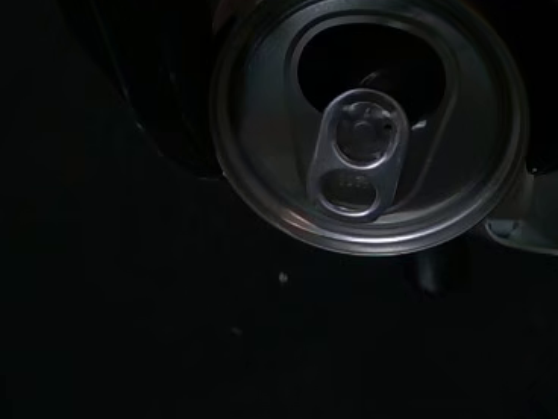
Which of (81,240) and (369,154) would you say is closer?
(369,154)

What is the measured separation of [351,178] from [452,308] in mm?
542

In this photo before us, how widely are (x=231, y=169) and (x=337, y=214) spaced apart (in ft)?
0.058

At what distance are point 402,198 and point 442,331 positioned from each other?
533 millimetres

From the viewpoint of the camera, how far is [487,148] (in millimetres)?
87

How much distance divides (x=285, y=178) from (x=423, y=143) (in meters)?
0.022

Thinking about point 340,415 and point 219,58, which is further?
point 340,415

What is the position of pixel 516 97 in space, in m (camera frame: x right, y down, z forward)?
(0.033, -0.015, 0.081)

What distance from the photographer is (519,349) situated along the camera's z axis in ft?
1.927

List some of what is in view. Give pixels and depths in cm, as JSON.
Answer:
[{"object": "drink can", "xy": [364, 110], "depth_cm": 8.2}]

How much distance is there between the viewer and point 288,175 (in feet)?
0.311

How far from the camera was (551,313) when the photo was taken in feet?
1.931

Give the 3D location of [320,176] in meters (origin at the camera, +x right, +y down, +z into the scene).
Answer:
(0.006, -0.005, 0.088)

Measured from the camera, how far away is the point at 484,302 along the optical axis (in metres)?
0.591

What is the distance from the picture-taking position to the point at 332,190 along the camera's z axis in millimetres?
89

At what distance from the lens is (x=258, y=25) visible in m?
0.083

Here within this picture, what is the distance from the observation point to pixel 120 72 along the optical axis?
7.4 cm

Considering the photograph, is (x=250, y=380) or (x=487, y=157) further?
(x=250, y=380)
